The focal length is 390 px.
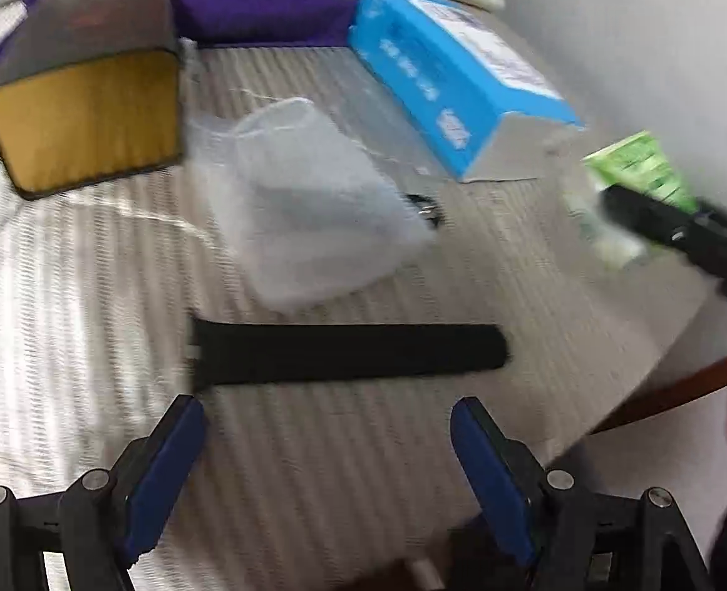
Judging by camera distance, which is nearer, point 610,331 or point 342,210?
point 342,210

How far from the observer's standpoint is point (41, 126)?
9.3cm

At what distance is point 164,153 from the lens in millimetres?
142

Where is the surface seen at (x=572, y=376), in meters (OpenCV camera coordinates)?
(0.110, 0.042, 0.178)

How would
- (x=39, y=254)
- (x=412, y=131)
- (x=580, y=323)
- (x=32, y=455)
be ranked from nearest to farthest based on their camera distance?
1. (x=32, y=455)
2. (x=39, y=254)
3. (x=580, y=323)
4. (x=412, y=131)

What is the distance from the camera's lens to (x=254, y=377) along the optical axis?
0.409 ft

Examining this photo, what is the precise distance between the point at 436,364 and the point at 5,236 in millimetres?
192

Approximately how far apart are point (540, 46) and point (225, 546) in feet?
2.69

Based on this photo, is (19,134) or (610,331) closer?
(19,134)

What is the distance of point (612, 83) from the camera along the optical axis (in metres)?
0.47

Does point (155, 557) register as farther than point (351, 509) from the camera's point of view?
No

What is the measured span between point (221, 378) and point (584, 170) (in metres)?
0.17

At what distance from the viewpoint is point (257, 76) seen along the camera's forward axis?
202mm

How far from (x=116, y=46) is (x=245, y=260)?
0.321ft

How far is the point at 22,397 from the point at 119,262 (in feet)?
0.21

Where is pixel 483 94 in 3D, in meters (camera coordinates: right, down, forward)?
(0.061, -0.099, 0.166)

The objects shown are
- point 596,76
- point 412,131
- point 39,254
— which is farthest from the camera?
point 596,76

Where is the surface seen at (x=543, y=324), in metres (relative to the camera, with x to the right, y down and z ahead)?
(0.094, 0.015, 0.186)

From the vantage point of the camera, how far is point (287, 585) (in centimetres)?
9.6

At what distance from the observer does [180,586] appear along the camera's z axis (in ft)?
0.28

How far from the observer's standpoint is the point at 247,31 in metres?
0.20

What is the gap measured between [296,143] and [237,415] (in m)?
0.13

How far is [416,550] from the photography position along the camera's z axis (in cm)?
11.5
